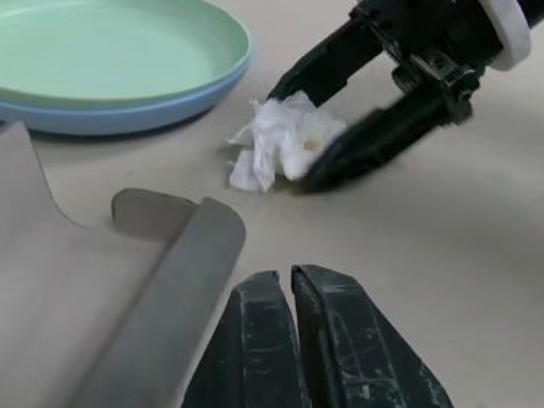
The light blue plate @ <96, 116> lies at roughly 0.281 metres from the camera.
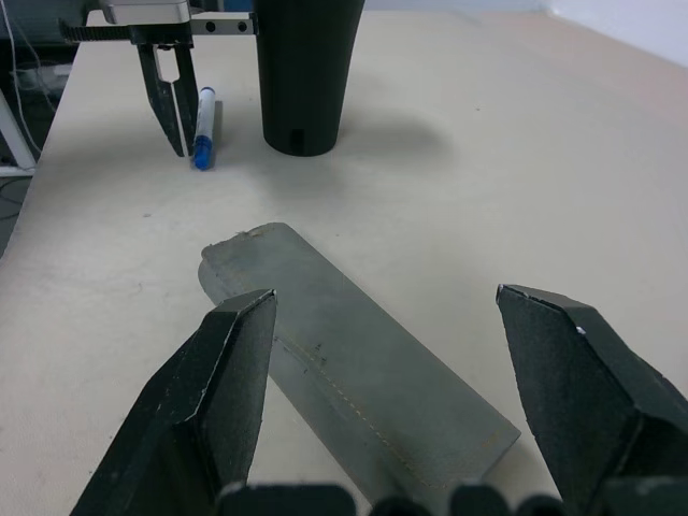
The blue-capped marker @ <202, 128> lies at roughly 0.311 metres from the camera.
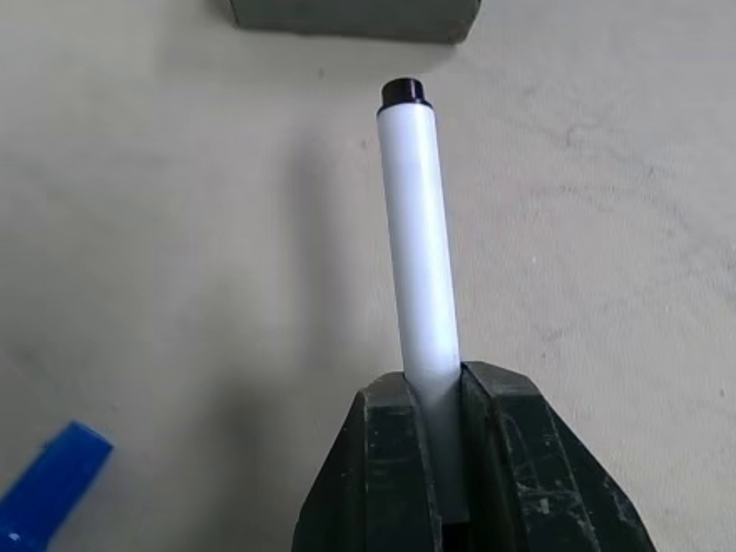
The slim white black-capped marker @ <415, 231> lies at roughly 0.095 metres from the camera.
